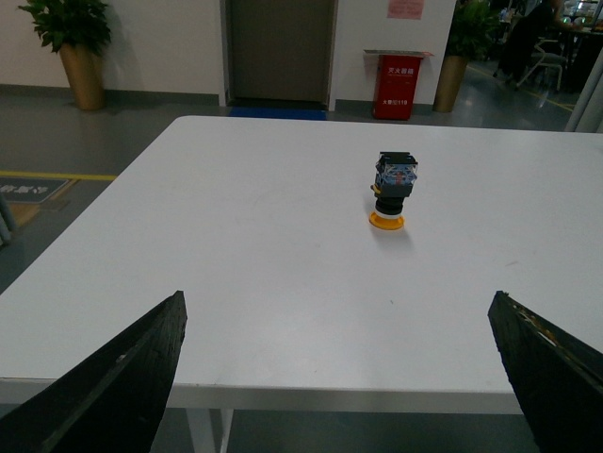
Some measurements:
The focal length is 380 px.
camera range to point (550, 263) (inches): 14.3
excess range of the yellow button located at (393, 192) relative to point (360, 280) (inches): 2.4
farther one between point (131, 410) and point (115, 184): point (115, 184)
